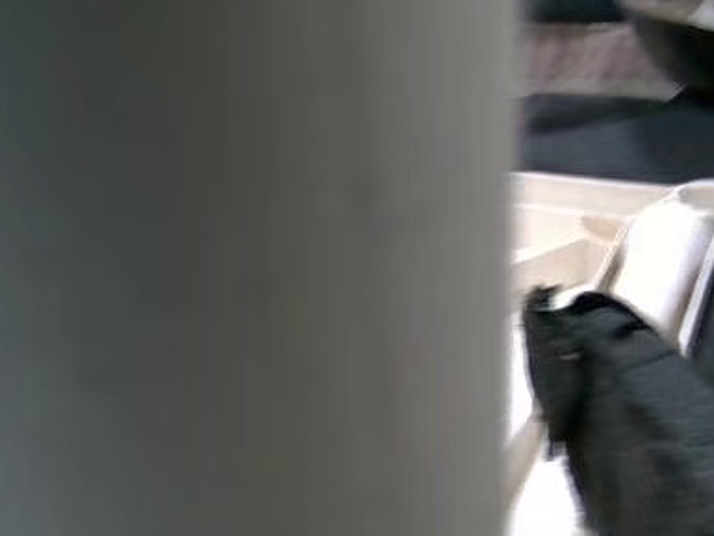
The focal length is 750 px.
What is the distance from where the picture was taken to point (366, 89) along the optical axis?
0.158 feet

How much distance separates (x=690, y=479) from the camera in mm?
66

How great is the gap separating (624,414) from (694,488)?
0.01m

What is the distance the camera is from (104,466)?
0.173ft

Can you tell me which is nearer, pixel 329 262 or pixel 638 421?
pixel 329 262

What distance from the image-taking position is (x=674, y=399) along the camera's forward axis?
0.239ft

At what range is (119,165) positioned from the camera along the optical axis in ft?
0.14

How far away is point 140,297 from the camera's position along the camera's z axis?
0.05 metres

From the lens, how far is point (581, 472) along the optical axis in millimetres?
87

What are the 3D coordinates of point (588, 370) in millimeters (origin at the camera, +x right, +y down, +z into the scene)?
(25, 11, 85)

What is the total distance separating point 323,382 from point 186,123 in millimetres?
21

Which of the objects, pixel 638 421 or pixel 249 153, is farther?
pixel 638 421

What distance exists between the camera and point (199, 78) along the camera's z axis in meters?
0.04

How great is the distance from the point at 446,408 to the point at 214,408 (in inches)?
0.76

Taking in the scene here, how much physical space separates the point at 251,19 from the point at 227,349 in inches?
0.84

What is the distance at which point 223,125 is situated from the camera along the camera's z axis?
4.5cm

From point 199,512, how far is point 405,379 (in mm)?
19

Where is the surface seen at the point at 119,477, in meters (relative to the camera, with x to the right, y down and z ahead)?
(-0.017, 0.015, 0.053)

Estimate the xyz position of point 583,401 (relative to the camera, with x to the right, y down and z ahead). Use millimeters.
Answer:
(25, 15, 86)

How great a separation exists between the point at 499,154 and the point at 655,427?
0.03 metres
